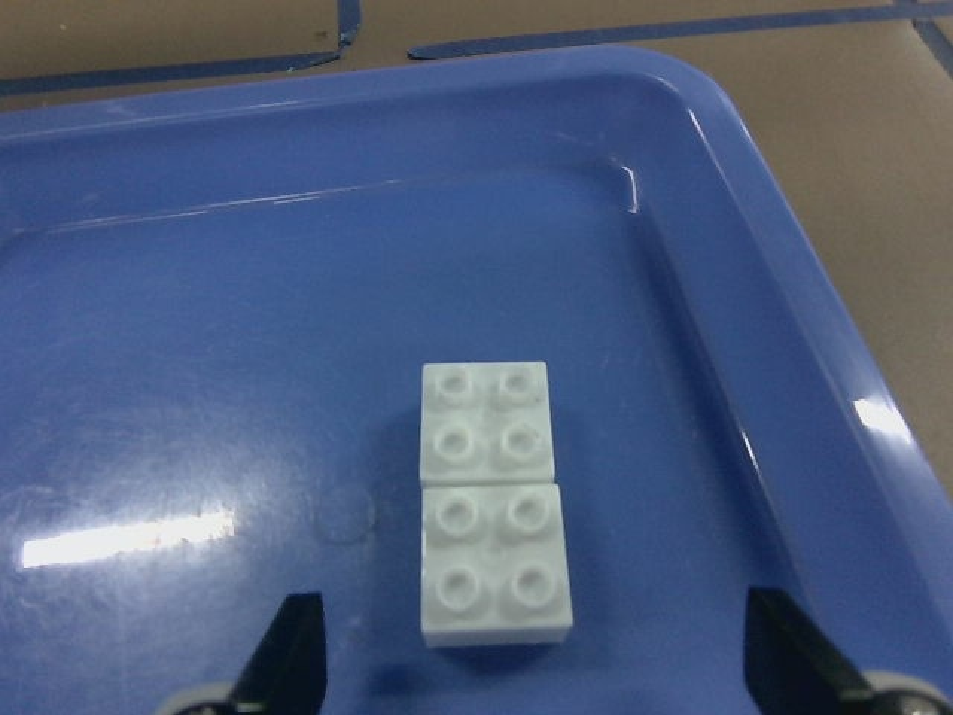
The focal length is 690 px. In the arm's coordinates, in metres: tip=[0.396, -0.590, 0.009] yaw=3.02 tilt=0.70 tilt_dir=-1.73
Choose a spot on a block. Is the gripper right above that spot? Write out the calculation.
Block: pixel (495, 574)
Where the gripper would land: (530, 606)
Offset right in the image ~ -0.009 m
Offset up in the image ~ 0.004 m
Image right, in the arm's axes = (cos(yaw), sin(yaw)) = (cos(3.02), sin(3.02)) = (-0.993, 0.121)
Image up, in the arm's axes = (-sin(yaw), cos(yaw)) = (-0.121, -0.993)
Move = offset right * image right + offset up * image up = -0.009 * (-0.993, 0.121) + 0.004 * (-0.121, -0.993) = (0.008, -0.005) m
New position = tip + move = (0.396, -0.590) + (0.008, -0.005) = (0.404, -0.595) m
Length of the move = sqrt(0.008**2 + (-0.005)**2) = 0.009 m
Lined up (within 0.02 m)? 0.009 < 0.02, so yes
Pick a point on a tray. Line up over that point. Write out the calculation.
Tray: pixel (240, 267)
Where the gripper would land: (530, 606)
Offset right in the image ~ -0.087 m
Offset up in the image ~ 0.107 m
Image right, in the arm's axes = (cos(yaw), sin(yaw)) = (cos(3.02), sin(3.02)) = (-0.993, 0.121)
Image up, in the arm's axes = (-sin(yaw), cos(yaw)) = (-0.121, -0.993)
Move = offset right * image right + offset up * image up = -0.087 * (-0.993, 0.121) + 0.107 * (-0.121, -0.993) = (0.073, -0.117) m
New position = tip + move = (0.396, -0.590) + (0.073, -0.117) = (0.469, -0.707) m
Length of the move = sqrt(0.073**2 + (-0.117)**2) = 0.138 m
Lined up before moving (within 0.02 m)? 0.138 >= 0.02, so no
